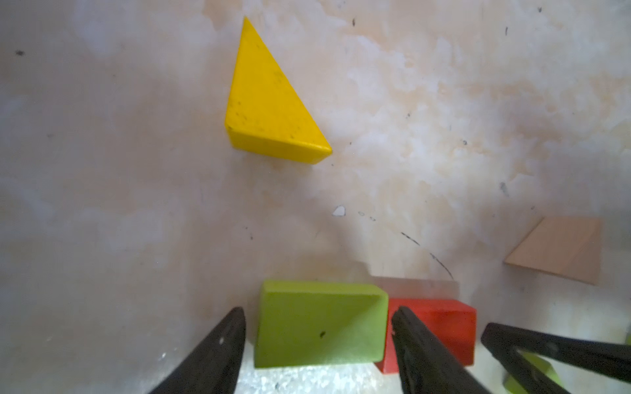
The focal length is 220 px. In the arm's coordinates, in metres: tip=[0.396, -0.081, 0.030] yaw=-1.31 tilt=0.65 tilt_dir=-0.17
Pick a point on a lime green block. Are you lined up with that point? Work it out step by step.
Lime green block: pixel (320, 323)
Going straight down, the gripper lands at: (317, 318)
Offset right in the image ≈ 0.001 m
Offset up in the image ≈ -0.002 m
Image right, in the arm's axes = (cos(yaw), sin(yaw)) = (cos(-1.31), sin(-1.31)) = (0.258, -0.966)
Image up, in the arm's axes = (-sin(yaw), cos(yaw)) = (0.966, 0.258)
Move = offset right × image right + offset up × image up = 0.001 × (0.258, -0.966) + (-0.002) × (0.966, 0.258) = (-0.002, -0.001) m
Goal = tip + move = (0.396, -0.081) + (-0.002, -0.001) = (0.394, -0.082) m
Distance to move = √((-0.002)² + (-0.001)²) = 0.002 m
Lined up (within 0.02 m)? 0.002 < 0.02, so yes
